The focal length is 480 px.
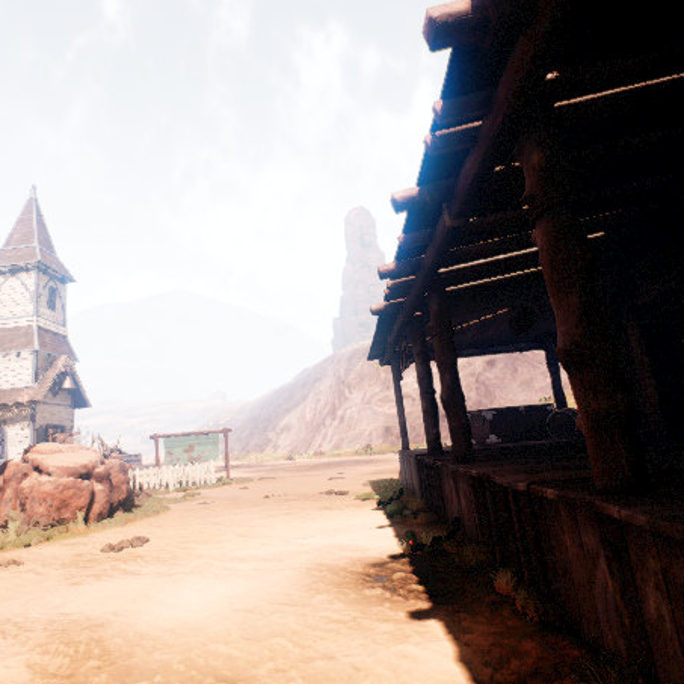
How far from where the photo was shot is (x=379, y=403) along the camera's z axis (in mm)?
47459

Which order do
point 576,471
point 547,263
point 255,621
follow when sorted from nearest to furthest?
point 547,263
point 255,621
point 576,471

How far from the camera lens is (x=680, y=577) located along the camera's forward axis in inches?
93.1

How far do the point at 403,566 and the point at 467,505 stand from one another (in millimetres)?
1217

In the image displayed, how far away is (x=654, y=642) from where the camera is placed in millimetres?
2638

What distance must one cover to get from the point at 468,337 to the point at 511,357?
3774cm

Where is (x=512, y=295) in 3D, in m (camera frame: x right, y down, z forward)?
(3.49, -0.99, 10.34)

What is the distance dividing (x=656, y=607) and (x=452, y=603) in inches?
81.1

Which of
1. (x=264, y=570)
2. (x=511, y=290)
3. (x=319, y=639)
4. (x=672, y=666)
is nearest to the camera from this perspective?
(x=672, y=666)

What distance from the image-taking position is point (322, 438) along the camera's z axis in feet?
159

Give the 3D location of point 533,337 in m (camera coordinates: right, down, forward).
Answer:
(5.38, -0.16, 14.31)

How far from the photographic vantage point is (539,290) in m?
10.5

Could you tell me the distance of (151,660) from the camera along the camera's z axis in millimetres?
3535

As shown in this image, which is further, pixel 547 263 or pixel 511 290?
pixel 511 290

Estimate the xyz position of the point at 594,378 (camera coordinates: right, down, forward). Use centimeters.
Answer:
(153, 22, 314)

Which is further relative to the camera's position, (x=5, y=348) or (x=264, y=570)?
(x=5, y=348)

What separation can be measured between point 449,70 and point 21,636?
5683 mm

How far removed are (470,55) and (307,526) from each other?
7724mm

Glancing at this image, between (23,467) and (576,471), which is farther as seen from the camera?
(23,467)

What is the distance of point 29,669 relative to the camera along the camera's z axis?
11.4 ft

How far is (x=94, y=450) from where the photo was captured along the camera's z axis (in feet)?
44.8

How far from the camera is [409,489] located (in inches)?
464

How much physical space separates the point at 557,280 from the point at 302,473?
69.0ft
